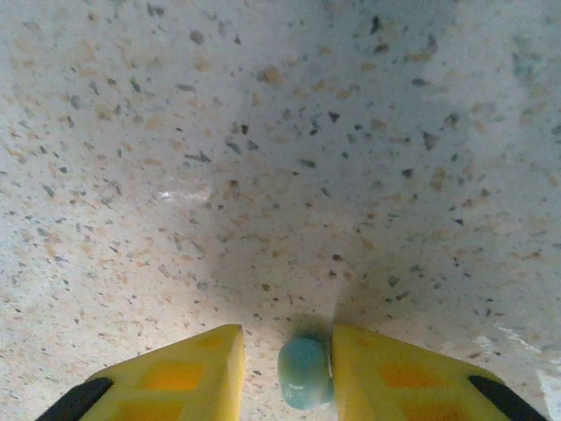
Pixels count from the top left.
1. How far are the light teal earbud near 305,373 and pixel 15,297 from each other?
Close to 9.8 centimetres.
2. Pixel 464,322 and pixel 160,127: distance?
I get 8.2 centimetres.
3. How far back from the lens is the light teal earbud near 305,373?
Around 9.0 centimetres.
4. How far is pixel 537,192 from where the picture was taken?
Pixel 537,192 sits about 6.2 centimetres away.
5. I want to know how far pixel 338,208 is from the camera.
Estimated at 7.1 centimetres.
